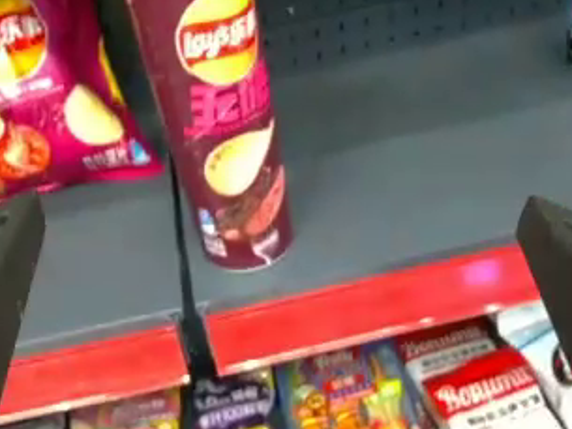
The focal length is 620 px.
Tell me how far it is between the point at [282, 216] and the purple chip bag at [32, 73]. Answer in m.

0.234 m.

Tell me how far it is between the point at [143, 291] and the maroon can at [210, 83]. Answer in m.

0.155 m.

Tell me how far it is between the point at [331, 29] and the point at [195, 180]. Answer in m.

0.310 m.

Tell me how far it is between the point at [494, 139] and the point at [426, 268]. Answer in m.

0.151 m.

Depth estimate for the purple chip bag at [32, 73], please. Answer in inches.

18.1 in.

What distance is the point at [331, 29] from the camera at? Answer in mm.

607 mm.

